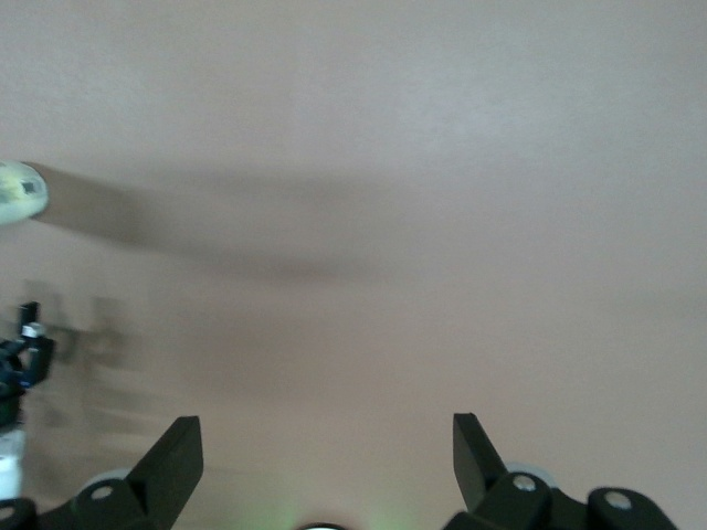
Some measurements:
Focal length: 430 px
* **camera-to-can seen at [17, 191] distance:** 19.5 in
* **the spot at [574, 289] distance from lens:** 21.5 in
* **distance camera to the spot at [646, 231]:** 20.4 in
* **the spot at [405, 342] depth estimate:** 22.8 in
* **depth at the spot at [607, 407]:** 23.2 in
